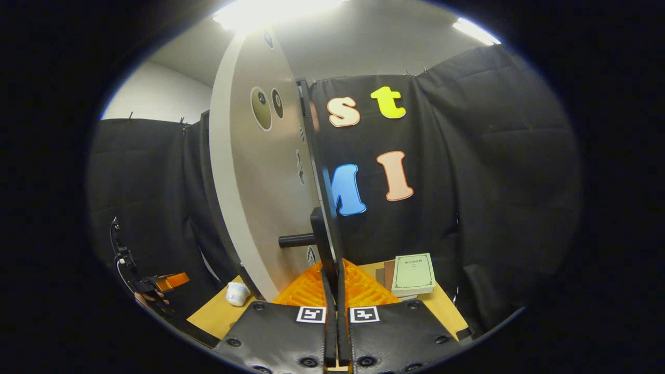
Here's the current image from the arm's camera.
Query: closer to camera: pixel 460,110 or pixel 211,250?
Result: Pixel 460,110
Query: How far is pixel 427,174 from where the picture was taken, in centimeters? No need to be exact.
Result: Approximately 87 centimeters
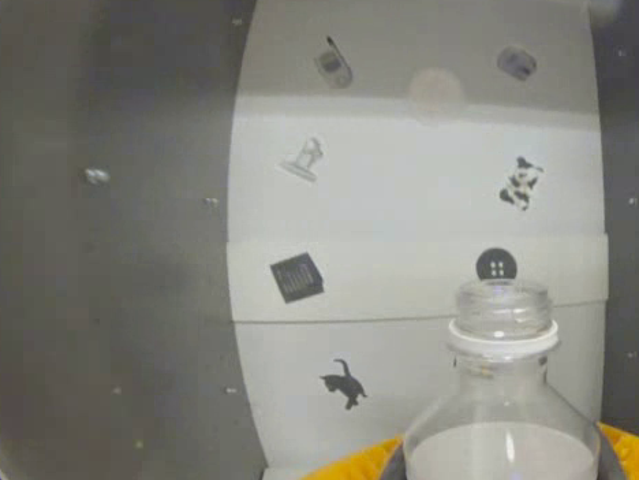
Query: closer to camera: pixel 501,315 or pixel 616,64?
Result: Pixel 501,315
Query: How far is pixel 332,49 from where the picture was taken, in centimeters? No need to be exact.
Result: Approximately 39 centimeters
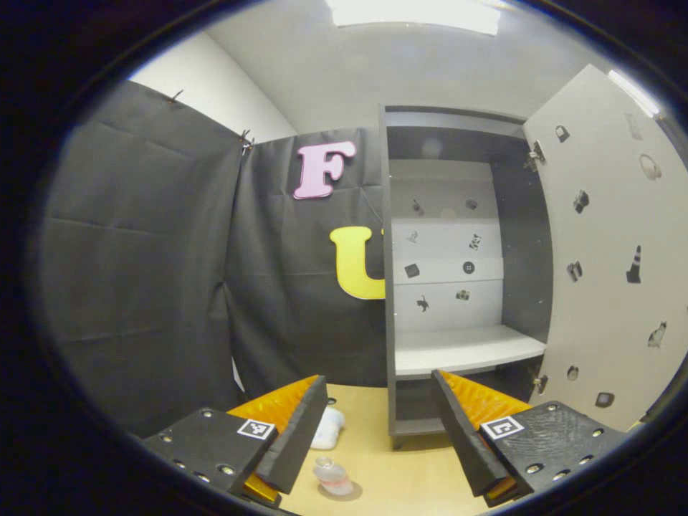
Query: closer to camera: pixel 405,254 or pixel 408,403?
Result: Pixel 408,403
Query: How far is pixel 480,298 from where the picture was taken, in centimeters? No need to be exact.
Result: Approximately 62 centimeters
